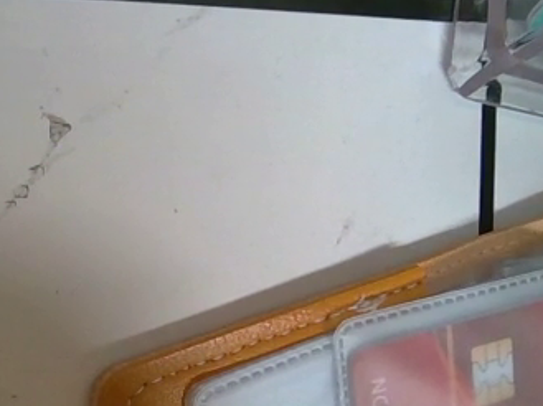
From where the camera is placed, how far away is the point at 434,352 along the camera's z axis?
11.0 centimetres

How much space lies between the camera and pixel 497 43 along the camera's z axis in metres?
0.115

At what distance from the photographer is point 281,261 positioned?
101 millimetres

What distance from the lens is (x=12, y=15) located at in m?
0.078

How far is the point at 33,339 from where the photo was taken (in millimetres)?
80

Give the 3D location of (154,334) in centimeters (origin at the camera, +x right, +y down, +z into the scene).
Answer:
(-1.6, 1.8, 8.9)

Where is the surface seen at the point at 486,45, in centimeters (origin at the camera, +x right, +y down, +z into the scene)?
(3.5, -2.6, 11.7)

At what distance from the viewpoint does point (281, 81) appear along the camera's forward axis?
0.100 meters

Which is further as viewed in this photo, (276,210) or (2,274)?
(276,210)

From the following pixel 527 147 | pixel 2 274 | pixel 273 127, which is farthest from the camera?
pixel 527 147

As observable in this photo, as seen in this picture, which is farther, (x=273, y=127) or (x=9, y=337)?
(x=273, y=127)

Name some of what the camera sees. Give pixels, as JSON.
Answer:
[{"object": "clear stand", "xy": [477, 56]}]

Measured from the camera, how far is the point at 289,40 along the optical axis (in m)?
0.101

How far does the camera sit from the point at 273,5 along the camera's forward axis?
9.9cm

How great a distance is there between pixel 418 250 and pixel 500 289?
0.015 metres

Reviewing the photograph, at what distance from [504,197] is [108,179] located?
7.8 cm

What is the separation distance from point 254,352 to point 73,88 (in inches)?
1.79
